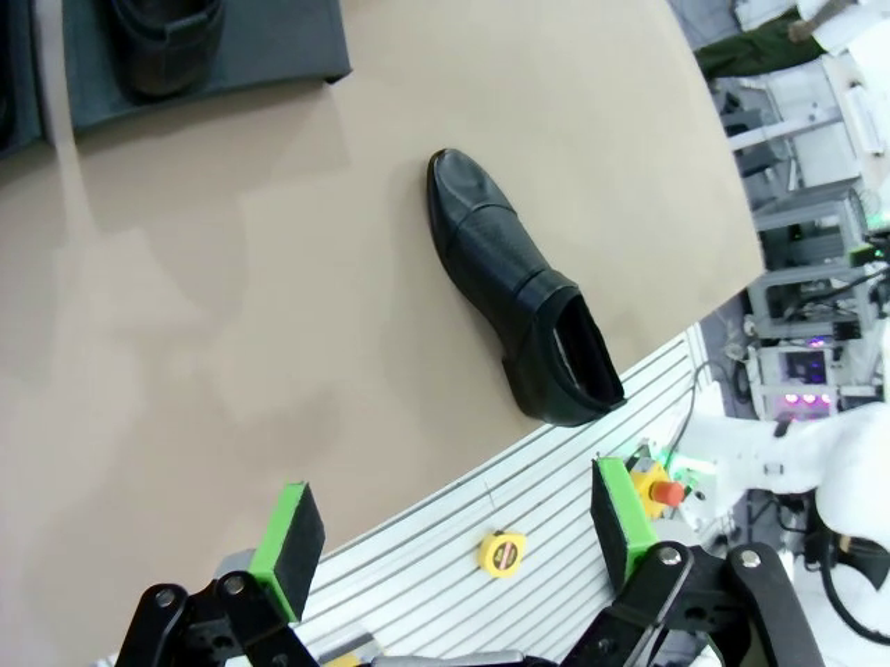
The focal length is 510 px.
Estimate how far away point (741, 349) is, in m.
2.383
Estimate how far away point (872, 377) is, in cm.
194.6
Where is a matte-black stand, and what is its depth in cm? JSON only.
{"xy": [276, 40], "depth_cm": 30.8}
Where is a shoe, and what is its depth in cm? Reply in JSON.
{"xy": [558, 364], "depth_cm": 40.2}
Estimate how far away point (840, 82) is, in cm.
145.0
